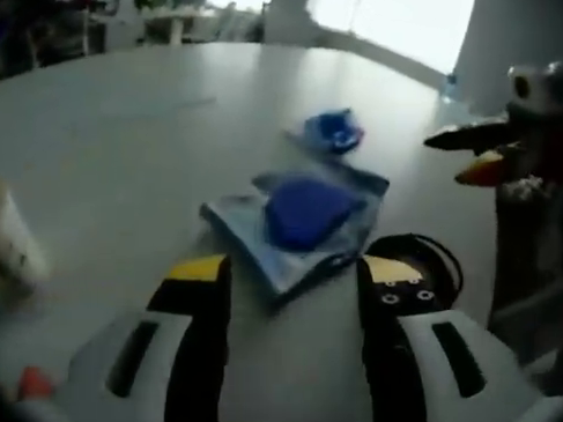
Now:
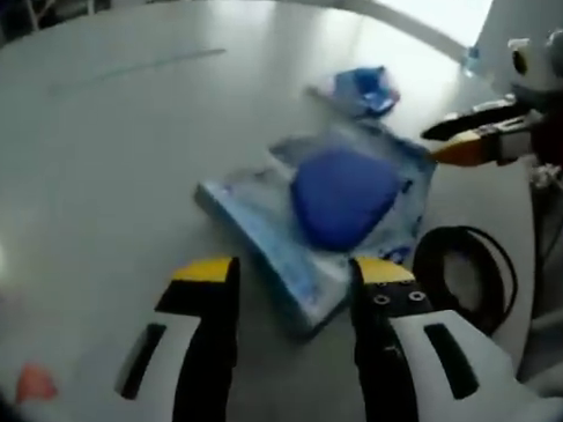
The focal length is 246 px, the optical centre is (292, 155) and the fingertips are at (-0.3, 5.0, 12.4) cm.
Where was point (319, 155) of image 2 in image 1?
[290, 184]
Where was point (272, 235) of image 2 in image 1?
[253, 239]
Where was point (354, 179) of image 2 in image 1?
[315, 201]
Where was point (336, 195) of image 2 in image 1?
[301, 213]
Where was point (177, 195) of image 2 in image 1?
[181, 215]
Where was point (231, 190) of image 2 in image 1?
[224, 209]
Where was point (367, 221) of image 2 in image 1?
[325, 231]
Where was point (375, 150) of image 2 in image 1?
[335, 179]
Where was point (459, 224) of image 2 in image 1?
[409, 233]
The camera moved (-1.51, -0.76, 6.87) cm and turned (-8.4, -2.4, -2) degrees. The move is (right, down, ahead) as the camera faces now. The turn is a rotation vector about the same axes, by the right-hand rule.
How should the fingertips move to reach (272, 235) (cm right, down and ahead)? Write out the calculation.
Same point in image 1: (253, 239)
Lens distortion: small
With the camera's turn undone = (253, 239) rotated by (8.4, 2.4, 2) degrees = (263, 199)
Shift in y = 199 - 235 = -36 px
Pixels from centre = 199 - 155 = 44 px
Depth = (focal length · move down - pixels from centre · move ahead) / shift = (246 · (-0.76) - 44 · 6.87) / (-36) = (-186.96 - 302.28) / (-36) = -489.24 / (-36) = 13.6 cm
Right of the camera ≈ -1.1 cm
Down from the camera ≈ 4.6 cm
From the fingertips = (right, down, depth) - fingertips = (-1.1, 4.6, 13.6) - (-0.3, 5.0, 12.4) = (-0.8, -0.4, 1.2) cm
Between the fingers? maybe
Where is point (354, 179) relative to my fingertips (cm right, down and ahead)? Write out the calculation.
Same point in image 1: (315, 201)
Lens distortion: small
With the camera's turn undone = (315, 201) rotated by (8.4, 2.4, 2) degrees = (324, 165)
Shift in x = 324 - 354 = -30 px
Pixels from centre = 324 - 292 = 32 px
Depth = (focal length · move right - pixels from centre · move ahead) / shift = (246 · (-1.51) - 32 · 6.87) / (-30) = (-371.46 - 219.84) / (-30) = -591.3 / (-30) = 19.7 cm
Right of the camera ≈ 5.1 cm
Down from the camera ≈ 2.0 cm
From the fingertips = (right, down, depth) - fingertips = (5.1, 2.0, 19.7) - (-0.3, 5.0, 12.4) = (5.4, -3.0, 7.3) cm
Between the fingers? no
